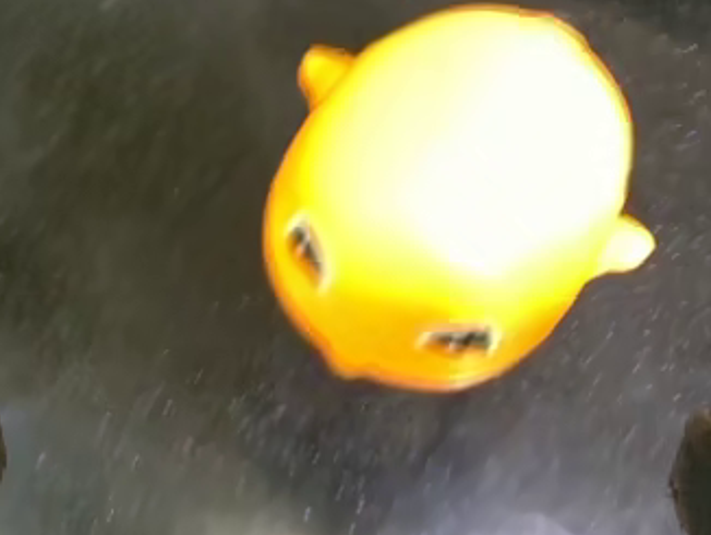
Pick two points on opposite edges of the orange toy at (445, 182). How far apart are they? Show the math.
True span: about 6.3 cm
Opposite edges: (401, 28), (500, 374)
Span in pixels = sqrt((500 - 401)^2 + (374 - 28)^2) = 360 px
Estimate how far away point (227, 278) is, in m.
0.246
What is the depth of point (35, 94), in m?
0.266
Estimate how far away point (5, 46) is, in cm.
27.2
